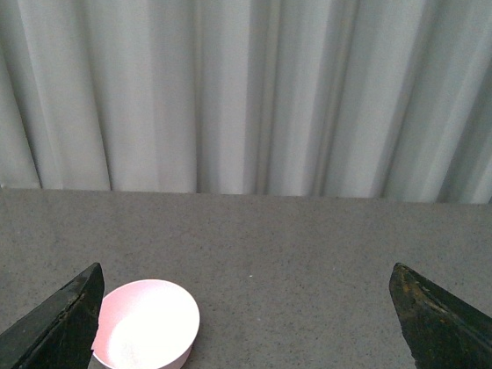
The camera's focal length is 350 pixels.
Q1. how far do the fingers have to go forward to get to the bowl @ x=146, y=330
Answer in millimetres. A rough figure will do.
A1. About 207 millimeters

Q2. Is the bowl @ x=146, y=330 right of the gripper or left of it?
A2. Left

Q3. In the gripper frame, what's the up/down move from the current aim to the bowl @ x=146, y=330 in millimetres? A rough figure will do.
A3. Down 287 millimeters

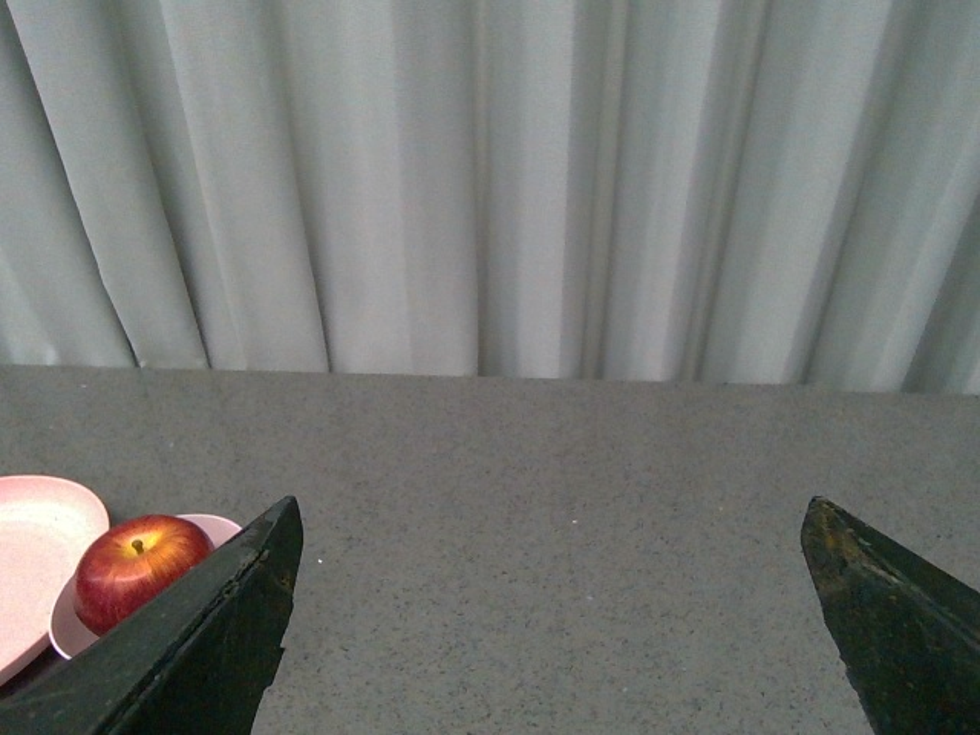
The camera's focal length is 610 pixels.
Q4. how far do the fingers have to go forward to get to the apple @ x=138, y=562
Answer in millimetres. A rough figure will do.
A4. About 174 millimeters

Q5. Is the apple @ x=138, y=562 right of the gripper or left of it?
A5. Left

Q6. In the gripper frame, what's the up/down move from the current aim to the apple @ x=138, y=562 in millimetres? A rough figure will do.
A6. Down 202 millimeters

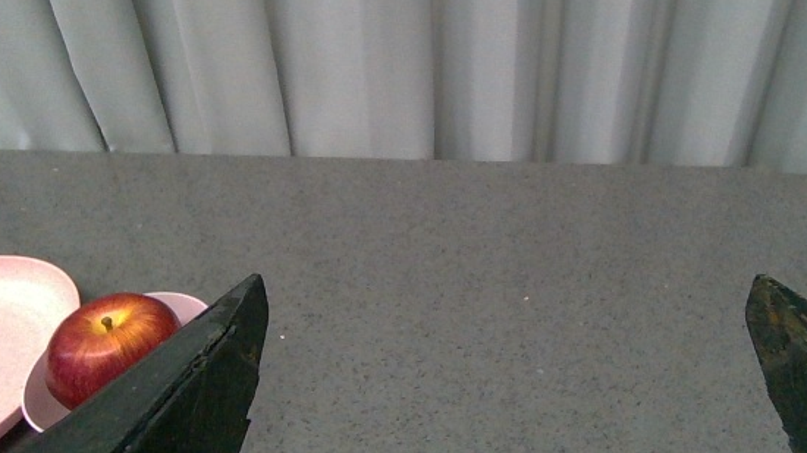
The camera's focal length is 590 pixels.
Q7. how far do the fingers have to go forward to get to the apple @ x=104, y=346
Answer in millimetres. A rough figure will do.
A7. About 169 millimeters

Q8. Is the apple @ x=104, y=346 right of the gripper or left of it?
A8. Left

Q9. In the gripper frame, what's the up/down move from the current aim to the apple @ x=104, y=346 in millimetres? A rough figure will do.
A9. Down 204 millimeters

